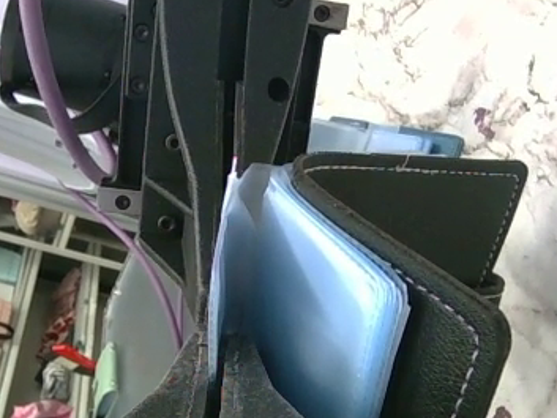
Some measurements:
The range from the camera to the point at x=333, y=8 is 23.5 cm.
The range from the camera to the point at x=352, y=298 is 10.7 cm.
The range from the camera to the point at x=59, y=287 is 317.3 cm.
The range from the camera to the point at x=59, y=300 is 311.0 cm.
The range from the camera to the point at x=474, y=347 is 9.5 cm.
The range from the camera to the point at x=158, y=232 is 22.9 cm.
